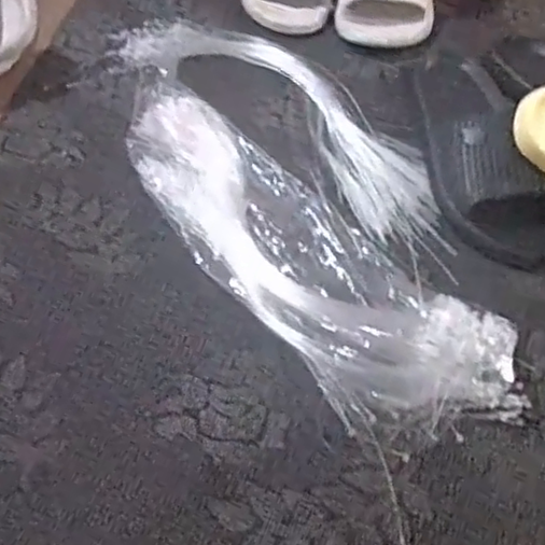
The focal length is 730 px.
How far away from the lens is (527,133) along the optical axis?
2.070 ft

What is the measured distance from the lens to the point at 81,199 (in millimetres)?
672

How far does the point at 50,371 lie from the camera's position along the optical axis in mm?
571

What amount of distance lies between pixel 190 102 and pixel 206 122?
28 millimetres

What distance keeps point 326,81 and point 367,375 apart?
1.193 feet

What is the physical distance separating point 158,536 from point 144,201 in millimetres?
288

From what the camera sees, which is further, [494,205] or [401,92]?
[401,92]

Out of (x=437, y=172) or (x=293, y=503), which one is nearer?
(x=293, y=503)

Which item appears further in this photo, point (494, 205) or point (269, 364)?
point (494, 205)

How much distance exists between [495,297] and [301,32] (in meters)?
0.385

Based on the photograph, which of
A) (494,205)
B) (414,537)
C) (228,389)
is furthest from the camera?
(494,205)

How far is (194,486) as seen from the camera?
52.3cm

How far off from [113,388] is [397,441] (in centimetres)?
21.3

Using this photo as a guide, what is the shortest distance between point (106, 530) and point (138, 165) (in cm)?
32.9

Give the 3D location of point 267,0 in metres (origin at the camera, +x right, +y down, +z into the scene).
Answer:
(-0.006, -0.320, 0.829)

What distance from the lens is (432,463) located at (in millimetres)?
534

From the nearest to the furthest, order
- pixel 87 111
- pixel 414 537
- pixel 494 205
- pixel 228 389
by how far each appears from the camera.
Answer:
pixel 414 537, pixel 228 389, pixel 494 205, pixel 87 111

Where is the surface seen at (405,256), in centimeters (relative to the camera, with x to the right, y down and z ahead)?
(11.5, -1.5, 64.1)

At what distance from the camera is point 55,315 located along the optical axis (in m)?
0.596

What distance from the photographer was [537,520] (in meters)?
0.518

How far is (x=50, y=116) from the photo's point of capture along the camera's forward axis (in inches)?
28.78

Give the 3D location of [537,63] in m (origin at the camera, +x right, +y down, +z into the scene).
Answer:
(0.283, -0.225, 0.770)

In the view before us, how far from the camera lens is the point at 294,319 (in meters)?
0.591
